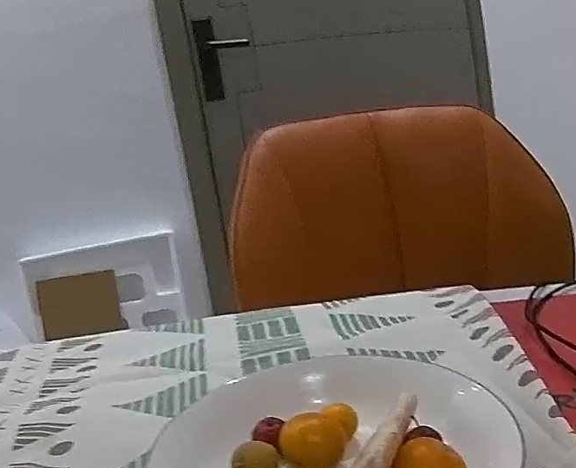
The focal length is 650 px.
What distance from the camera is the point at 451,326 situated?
20.88 inches

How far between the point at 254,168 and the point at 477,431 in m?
0.562

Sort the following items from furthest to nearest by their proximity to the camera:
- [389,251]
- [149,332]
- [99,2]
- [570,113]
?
1. [99,2]
2. [570,113]
3. [389,251]
4. [149,332]

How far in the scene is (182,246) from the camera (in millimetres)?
1850

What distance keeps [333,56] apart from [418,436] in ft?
5.013

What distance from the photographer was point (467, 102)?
5.907 ft

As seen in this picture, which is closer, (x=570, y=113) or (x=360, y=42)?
(x=570, y=113)

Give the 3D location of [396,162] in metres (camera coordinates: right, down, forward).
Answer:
(0.153, -0.103, 0.904)

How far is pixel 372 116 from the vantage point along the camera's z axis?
3.093 ft

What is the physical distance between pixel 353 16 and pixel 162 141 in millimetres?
637

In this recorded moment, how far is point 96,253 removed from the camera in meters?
1.805

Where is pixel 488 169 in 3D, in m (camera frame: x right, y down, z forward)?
(0.282, -0.098, 0.882)

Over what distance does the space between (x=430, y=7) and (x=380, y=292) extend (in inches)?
45.40

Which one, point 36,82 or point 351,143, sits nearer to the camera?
point 351,143

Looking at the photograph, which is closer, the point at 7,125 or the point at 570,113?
the point at 570,113

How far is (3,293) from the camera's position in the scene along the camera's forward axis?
1841 mm

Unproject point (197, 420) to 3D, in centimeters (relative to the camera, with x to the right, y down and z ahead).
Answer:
(-5.5, 11.4, 38.3)

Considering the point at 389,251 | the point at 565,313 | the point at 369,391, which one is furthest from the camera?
the point at 389,251

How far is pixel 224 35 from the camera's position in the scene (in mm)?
1720

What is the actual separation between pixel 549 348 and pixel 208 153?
4.616 feet

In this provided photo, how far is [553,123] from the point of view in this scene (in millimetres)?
1447

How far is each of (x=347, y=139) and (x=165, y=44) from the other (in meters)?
0.987

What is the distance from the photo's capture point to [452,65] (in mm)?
1774
